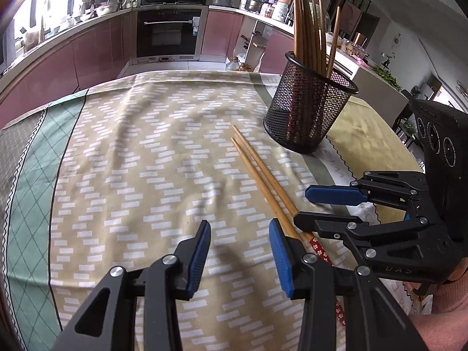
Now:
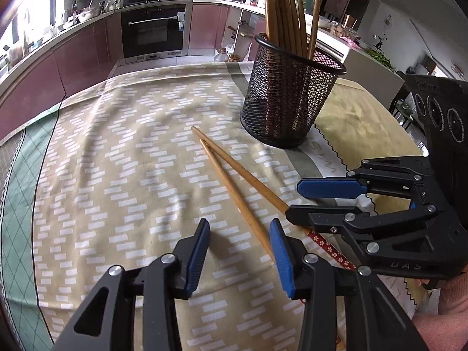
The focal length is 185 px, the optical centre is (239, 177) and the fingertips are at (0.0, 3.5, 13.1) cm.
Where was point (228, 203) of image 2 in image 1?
[256, 194]
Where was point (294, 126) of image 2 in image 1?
[312, 134]
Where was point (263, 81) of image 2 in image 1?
[288, 93]
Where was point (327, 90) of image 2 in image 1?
[340, 106]
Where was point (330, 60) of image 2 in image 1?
[344, 80]
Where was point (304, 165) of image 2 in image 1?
[317, 168]
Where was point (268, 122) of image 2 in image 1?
[290, 129]
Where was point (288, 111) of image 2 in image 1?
[307, 121]
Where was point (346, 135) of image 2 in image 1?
[353, 147]
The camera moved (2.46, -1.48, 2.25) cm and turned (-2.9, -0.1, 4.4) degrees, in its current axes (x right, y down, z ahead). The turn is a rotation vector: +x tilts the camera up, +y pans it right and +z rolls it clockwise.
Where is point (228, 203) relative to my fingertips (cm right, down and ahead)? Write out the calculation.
Same point in image 1: (256, 194)
Lens distortion: small
Without the rotation = (256, 194) rotated by (2.9, 0.1, -4.4) degrees = (257, 183)
Disparity in x = 257 − 228 = 29 px
Pixels from centre = 257 − 239 = 18 px
Depth = (focal length × move right − pixels from centre × move ahead) / disparity = (185 × 2.46 − 18 × 2.25) / 29 = (455.1 − 40.5) / 29 = 414.6 / 29 = 14.3 cm
Right of the camera = (x − centre x) × depth / focal length = (228 − 239) × 14.3 / 185 = -0.9 cm
Down from the camera = (y − centre y) × depth / focal length = (203 − 177) × 14.3 / 185 = 2.0 cm
Offset = (right, down, depth) − fingertips = (-0.9, 2.0, 14.3) − (0.0, 3.5, 13.1) = (-0.9, -1.5, 1.2) cm
Would the fingertips close on that exact spot? no
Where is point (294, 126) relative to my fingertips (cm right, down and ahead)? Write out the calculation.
Same point in image 1: (312, 134)
Lens distortion: too large to triangulate
Depth by eye ≈ 16.7 cm
Right of the camera ≈ 5.3 cm
Down from the camera ≈ -4.9 cm
Offset = (right, down, depth) − fingertips = (5.3, -4.9, 16.7) − (0.0, 3.5, 13.1) = (5.3, -8.4, 3.6) cm
Would the fingertips close on that exact spot? no
